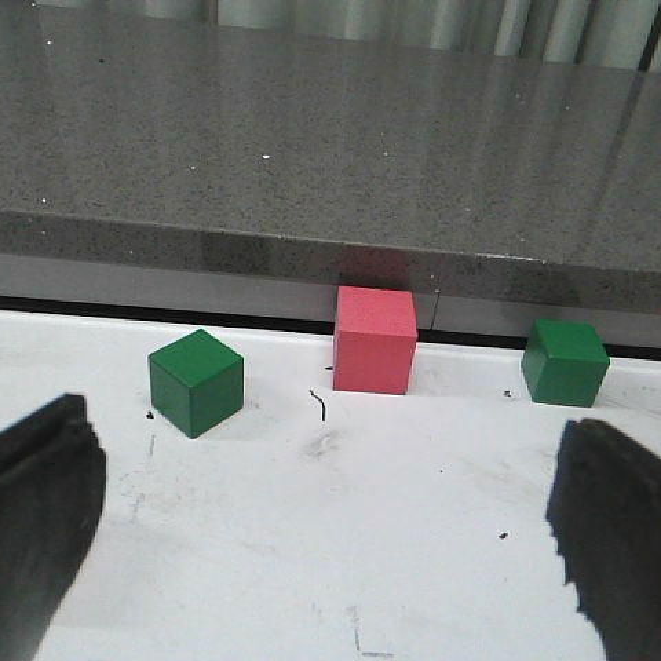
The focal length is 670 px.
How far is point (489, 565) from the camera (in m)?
0.417
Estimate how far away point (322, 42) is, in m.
1.020
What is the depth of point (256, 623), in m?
0.373
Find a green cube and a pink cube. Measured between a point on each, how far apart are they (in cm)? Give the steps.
Green cube: at (196, 375), depth ~ 45.8 cm
Pink cube: at (376, 333), depth ~ 49.7 cm
Offset in the image plane ~ 12.7 cm
Depth offset = 49.7 - 45.8 = 3.9 cm
Distance = sqrt(offset in the image plane**2 + depth offset**2) = sqrt(12.7**2 + 3.9**2) = 13.3 cm
